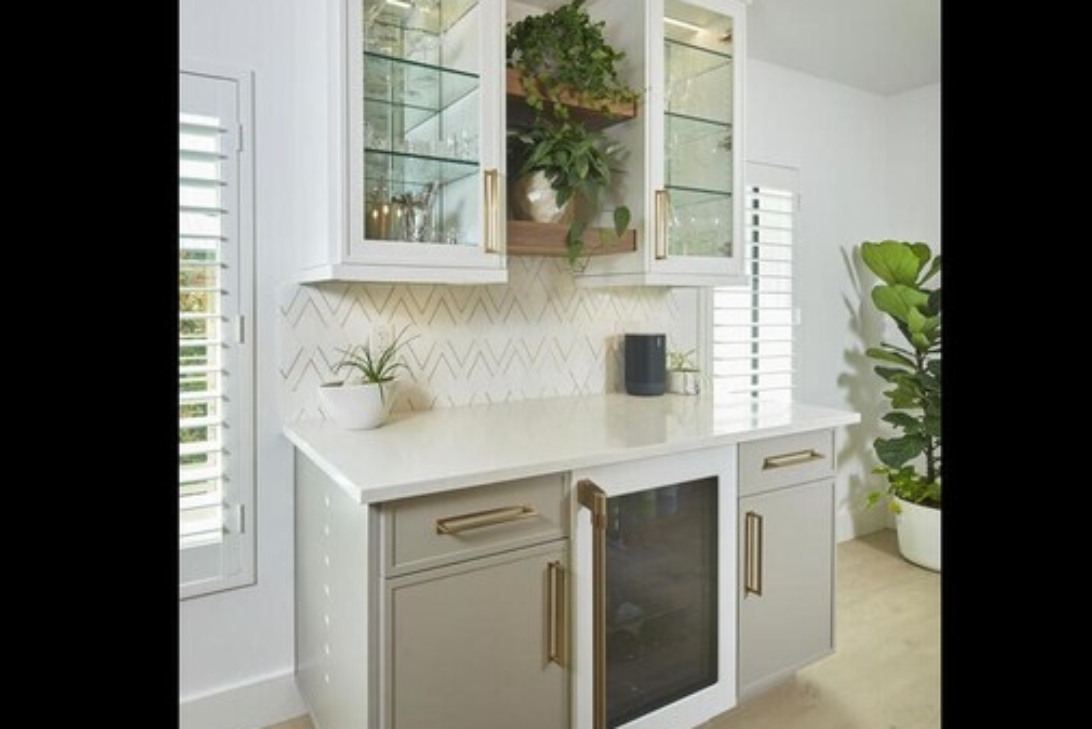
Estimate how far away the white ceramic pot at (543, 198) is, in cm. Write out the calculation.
Edges: (514, 197), (573, 197)
Physical size ≈ 17.6 cm
Size in the image = 573 − 514 = 59 px
Focal length ≈ 700 px
Depth = focal length × physical size / size in the image = 700 × 17.6 / 59 = 208.8 cm
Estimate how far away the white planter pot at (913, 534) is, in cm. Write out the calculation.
Edges: (917, 503), (917, 566)
Physical size ≈ 28.7 cm
Size in the image = 566 − 503 = 63 px
Depth = focal length × physical size / size in the image = 700 × 28.7 / 63 = 318.9 cm
